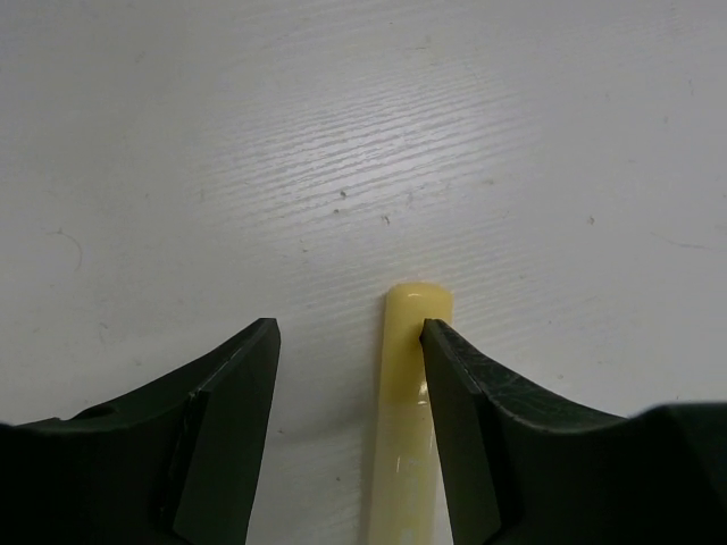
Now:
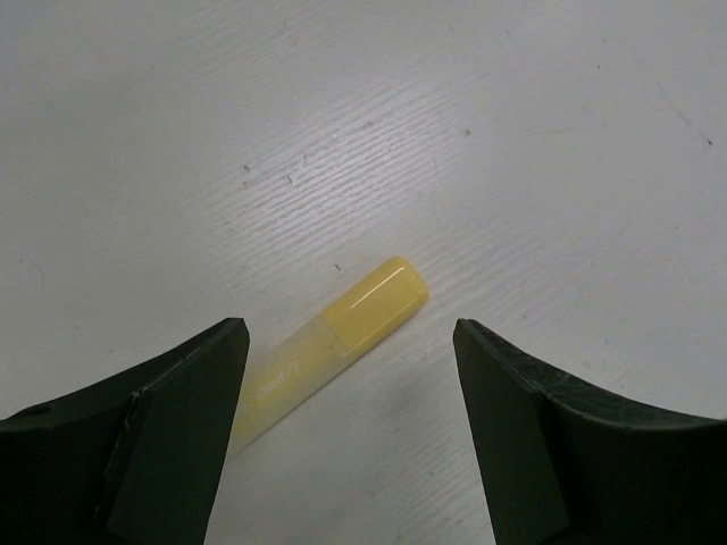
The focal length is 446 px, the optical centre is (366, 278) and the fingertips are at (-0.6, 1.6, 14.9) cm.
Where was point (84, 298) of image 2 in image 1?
[121, 293]
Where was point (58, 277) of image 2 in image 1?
[97, 262]
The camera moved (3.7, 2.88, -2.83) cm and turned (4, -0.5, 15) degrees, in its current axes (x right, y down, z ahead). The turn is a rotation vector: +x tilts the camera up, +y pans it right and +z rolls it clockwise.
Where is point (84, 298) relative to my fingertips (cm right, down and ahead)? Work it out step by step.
Match in image 1: (121, 293)
Lens distortion: small
Corrected for the turn = (121, 293) rotated by (-4, 0.5, -15) degrees = (140, 387)
Shift in y = 387 − 298 = 89 px
Pixels from centre = 387 − 278 = 109 px
Depth = (focal length × move down − pixels from centre × move ahead) ÷ shift = (446 × 2.88 − 109 × (-2.83)) ÷ 89 = (1284.48 − (-308.47)) ÷ 89 = 1592.95 ÷ 89 = 17.9 cm
Right of the camera ≈ -11.5 cm
Down from the camera ≈ 0.8 cm
Offset = (right, down, depth) − fingertips = (-11.5, 0.8, 17.9) − (-0.6, 1.6, 14.9) = (-10.9, -0.8, 3.0) cm
Between the fingers? no
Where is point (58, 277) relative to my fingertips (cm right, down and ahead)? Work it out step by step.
Match in image 1: (97, 262)
Lens distortion: small
Corrected for the turn = (97, 262) rotated by (-4, 0.5, -15) degrees = (110, 362)
Shift in y = 362 − 277 = 85 px
Pixels from centre = 362 − 278 = 84 px
Depth = (focal length × move down − pixels from centre × move ahead) ÷ shift = (446 × 2.88 − 84 × (-2.83)) ÷ 85 = (1284.48 − (-237.72)) ÷ 85 = 1522.2 ÷ 85 = 17.9 cm
Right of the camera ≈ -12.5 cm
Down from the camera ≈ -0.1 cm
Offset = (right, down, depth) − fingertips = (-12.5, -0.1, 17.9) − (-0.6, 1.6, 14.9) = (-11.9, -1.7, 3.0) cm
Between the fingers? no
